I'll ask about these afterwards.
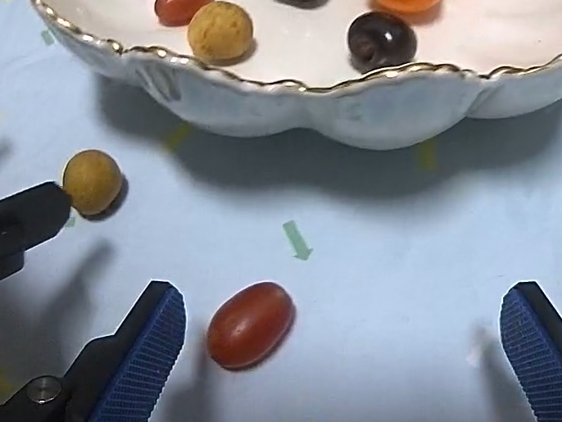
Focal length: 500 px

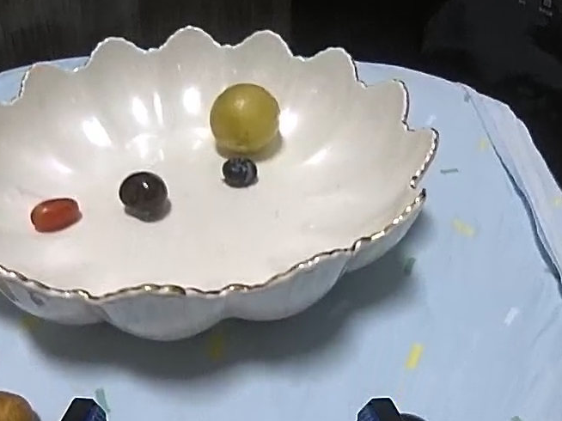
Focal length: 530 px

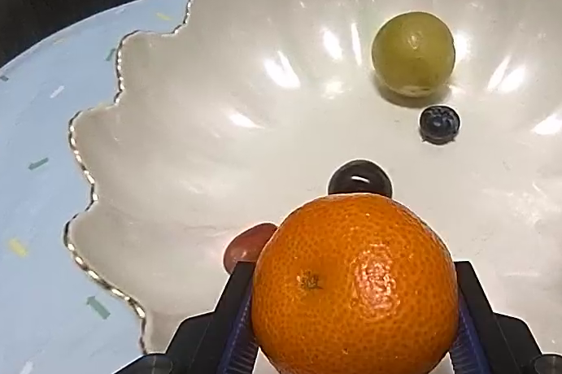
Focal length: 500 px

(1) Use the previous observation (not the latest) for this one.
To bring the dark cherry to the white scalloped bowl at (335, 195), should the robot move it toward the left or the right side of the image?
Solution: right
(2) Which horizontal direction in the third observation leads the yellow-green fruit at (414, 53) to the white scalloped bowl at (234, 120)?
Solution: left
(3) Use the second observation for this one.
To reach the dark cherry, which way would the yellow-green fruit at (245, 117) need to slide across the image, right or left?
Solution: left
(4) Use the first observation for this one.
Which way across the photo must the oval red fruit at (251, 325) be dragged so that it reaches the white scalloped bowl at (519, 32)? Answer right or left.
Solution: right
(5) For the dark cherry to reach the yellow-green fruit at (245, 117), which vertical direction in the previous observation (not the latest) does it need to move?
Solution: up
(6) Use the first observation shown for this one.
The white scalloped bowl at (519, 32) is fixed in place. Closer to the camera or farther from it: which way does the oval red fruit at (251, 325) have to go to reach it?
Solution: farther
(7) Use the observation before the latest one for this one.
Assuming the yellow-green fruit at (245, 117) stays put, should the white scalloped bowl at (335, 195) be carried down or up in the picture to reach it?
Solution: up
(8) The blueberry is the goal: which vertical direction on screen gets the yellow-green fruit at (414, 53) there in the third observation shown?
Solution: down
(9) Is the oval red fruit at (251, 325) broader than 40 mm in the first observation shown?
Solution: no
